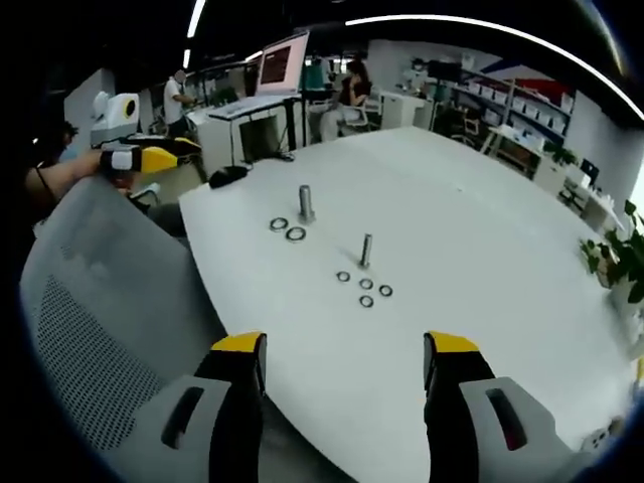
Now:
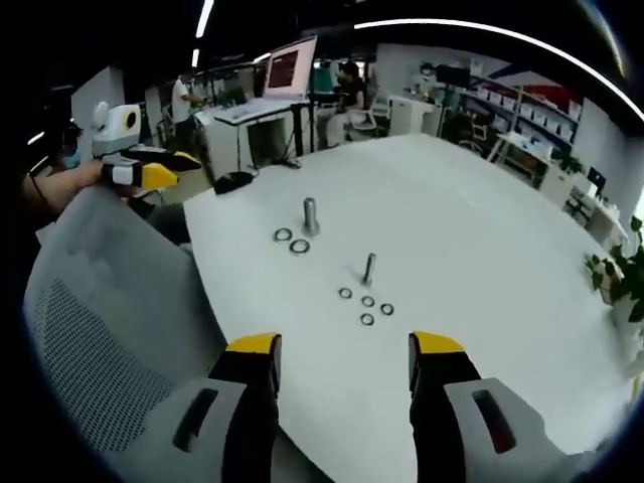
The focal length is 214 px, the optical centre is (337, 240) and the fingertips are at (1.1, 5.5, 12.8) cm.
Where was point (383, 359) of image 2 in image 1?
[384, 341]
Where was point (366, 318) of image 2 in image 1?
[365, 300]
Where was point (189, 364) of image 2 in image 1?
[187, 359]
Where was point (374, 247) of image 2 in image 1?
[370, 229]
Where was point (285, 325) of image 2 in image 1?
[280, 314]
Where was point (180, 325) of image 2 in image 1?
[178, 320]
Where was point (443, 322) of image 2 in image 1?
[442, 304]
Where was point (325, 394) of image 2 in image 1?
[324, 382]
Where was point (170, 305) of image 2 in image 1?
[168, 297]
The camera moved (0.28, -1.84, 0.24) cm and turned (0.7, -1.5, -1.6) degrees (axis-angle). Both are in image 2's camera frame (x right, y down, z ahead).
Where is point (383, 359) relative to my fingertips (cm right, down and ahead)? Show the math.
In image 1: (384, 341)
Lens distortion: too large to triangulate
Estimated depth: about 22.4 cm
Right of the camera: about 5.6 cm
Down from the camera: about 14.3 cm
Offset = (right, down, depth) - fingertips = (5.6, 14.3, 22.4) - (1.1, 5.5, 12.8) = (4.5, 8.8, 9.6) cm
Between the fingers? no
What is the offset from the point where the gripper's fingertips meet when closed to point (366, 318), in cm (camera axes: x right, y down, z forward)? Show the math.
In image 1: (365, 300)
Lens distortion: too large to triangulate
Estimated depth: about 26.6 cm
Right of the camera: about 3.8 cm
Down from the camera: about 10.2 cm
Offset = (right, down, depth) - fingertips = (3.8, 10.2, 26.6) - (1.1, 5.5, 12.8) = (2.7, 4.7, 13.8) cm
Between the fingers? no
